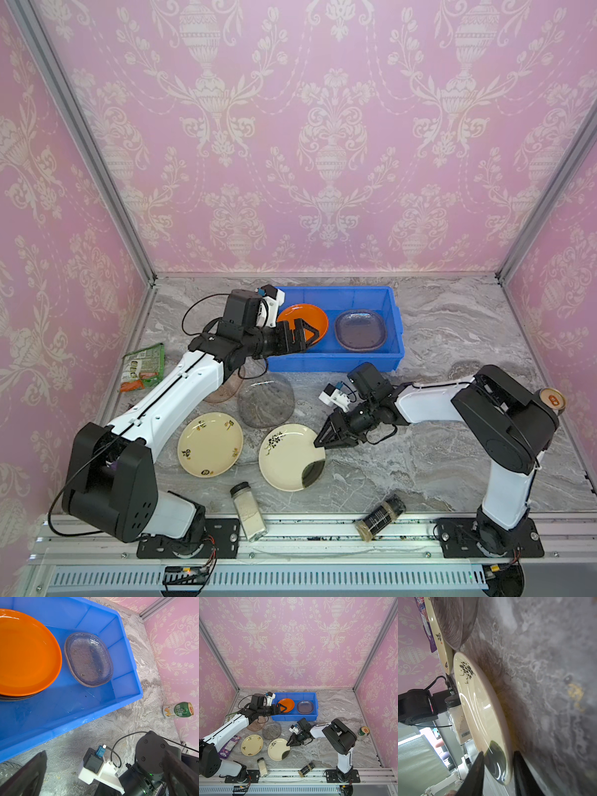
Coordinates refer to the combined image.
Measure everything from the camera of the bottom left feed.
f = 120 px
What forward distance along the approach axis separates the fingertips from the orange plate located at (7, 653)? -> Still 157 mm.
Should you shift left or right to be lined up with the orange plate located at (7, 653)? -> Confirmed: left.
